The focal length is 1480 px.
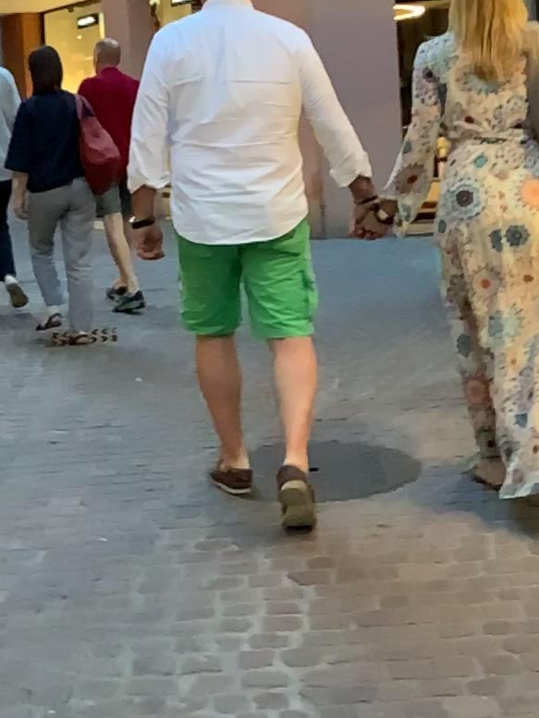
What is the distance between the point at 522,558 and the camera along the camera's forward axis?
4.11 metres

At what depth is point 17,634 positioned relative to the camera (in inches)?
147

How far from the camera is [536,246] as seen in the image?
172 inches

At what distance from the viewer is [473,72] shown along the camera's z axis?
4398 mm

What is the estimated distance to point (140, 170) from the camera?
4567 mm

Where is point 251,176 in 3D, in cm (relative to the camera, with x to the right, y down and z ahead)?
(-5, -55, 442)

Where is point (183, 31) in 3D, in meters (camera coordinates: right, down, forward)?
(-0.26, -1.01, 4.48)

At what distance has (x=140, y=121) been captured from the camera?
14.9ft

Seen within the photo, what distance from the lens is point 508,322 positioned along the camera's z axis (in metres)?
4.38

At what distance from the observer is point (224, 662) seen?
138 inches

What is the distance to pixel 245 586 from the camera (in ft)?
13.2
